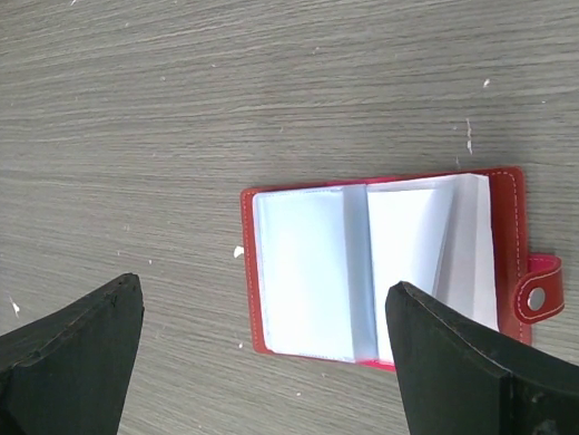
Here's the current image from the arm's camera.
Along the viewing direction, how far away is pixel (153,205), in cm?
34.8 cm
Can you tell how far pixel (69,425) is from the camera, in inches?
3.6 in
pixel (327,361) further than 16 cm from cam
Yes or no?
yes
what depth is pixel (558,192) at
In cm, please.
22.0 cm
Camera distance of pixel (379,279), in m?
0.252 m
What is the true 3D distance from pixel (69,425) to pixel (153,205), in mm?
266 mm
